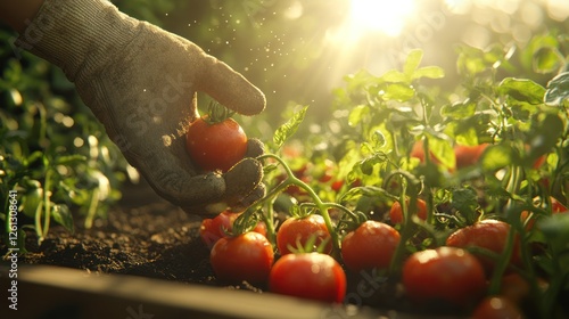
Which lies at a shorter distance from the camera: the tomato leaf at <367, 193> or the red tomato at <444, 276>?
Options: the tomato leaf | the red tomato
the red tomato
What's the minimum gripper opening that fits around the green stem at <512, 230> (millimetres)? Roughly is fine.
7 millimeters
How long is the red tomato at <444, 276>, as best you can tell?
Options: 43 millimeters | 67 millimeters
67 millimeters
